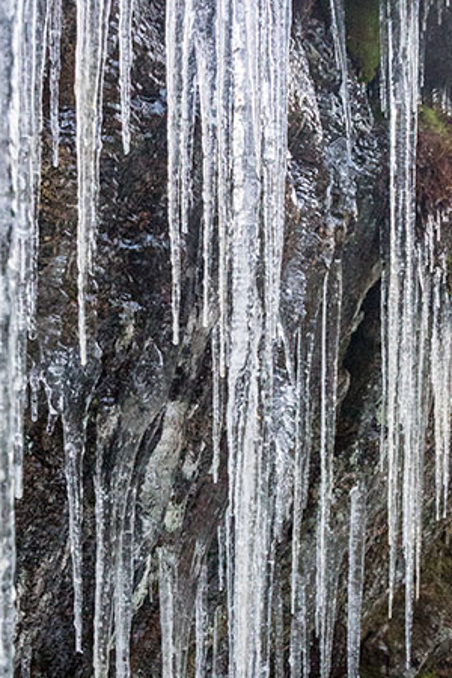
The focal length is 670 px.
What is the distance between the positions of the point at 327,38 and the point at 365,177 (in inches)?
30.7

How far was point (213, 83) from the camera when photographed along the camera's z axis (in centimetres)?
274

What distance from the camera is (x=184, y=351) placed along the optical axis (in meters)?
2.96

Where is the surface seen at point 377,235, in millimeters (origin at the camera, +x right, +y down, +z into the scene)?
(924, -624, 4090)

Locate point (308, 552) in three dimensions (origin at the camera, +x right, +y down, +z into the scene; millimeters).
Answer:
(553, 1440, 4418)

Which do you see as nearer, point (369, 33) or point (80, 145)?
point (80, 145)

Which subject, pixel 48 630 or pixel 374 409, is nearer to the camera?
pixel 48 630

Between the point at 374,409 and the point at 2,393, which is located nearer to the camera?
the point at 2,393

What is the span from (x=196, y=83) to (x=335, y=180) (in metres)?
1.24

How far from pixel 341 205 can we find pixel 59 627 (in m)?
2.60

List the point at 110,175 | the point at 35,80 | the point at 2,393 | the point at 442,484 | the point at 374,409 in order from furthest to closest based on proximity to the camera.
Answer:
1. the point at 442,484
2. the point at 374,409
3. the point at 110,175
4. the point at 35,80
5. the point at 2,393

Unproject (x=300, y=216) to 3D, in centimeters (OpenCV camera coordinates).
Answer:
(39, -63, 348)

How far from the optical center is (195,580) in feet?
11.9

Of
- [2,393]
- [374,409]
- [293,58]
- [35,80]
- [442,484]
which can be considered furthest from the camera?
[442,484]

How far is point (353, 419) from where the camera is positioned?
4.53 meters

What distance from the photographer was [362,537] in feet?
15.9

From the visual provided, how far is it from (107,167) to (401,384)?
103 inches

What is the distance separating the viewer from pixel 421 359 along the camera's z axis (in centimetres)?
457

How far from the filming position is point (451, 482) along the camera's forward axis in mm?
5865

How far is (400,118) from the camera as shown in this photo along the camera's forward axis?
4000 millimetres

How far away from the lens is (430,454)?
5.28 metres

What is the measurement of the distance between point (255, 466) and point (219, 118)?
168 centimetres

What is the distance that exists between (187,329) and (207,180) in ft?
2.11
